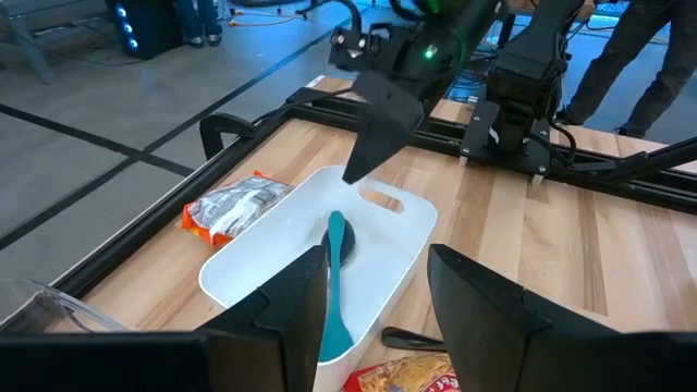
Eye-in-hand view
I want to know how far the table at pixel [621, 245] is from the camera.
0.4 m
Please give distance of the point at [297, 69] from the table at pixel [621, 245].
2.9 m
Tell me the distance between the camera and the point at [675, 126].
2.1 m
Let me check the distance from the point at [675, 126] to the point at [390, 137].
2.7 m
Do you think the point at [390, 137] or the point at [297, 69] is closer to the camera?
the point at [390, 137]
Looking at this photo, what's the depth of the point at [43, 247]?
1.5 m
